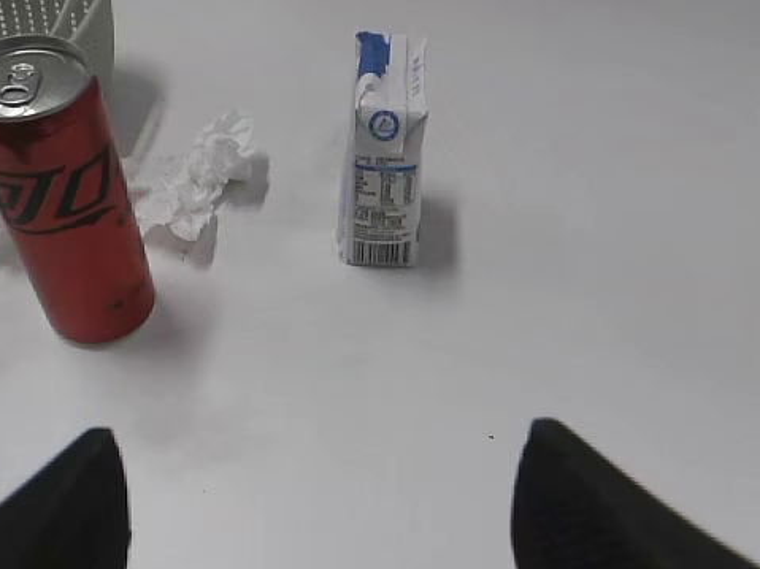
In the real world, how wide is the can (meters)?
0.052

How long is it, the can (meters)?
0.143

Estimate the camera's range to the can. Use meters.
0.292

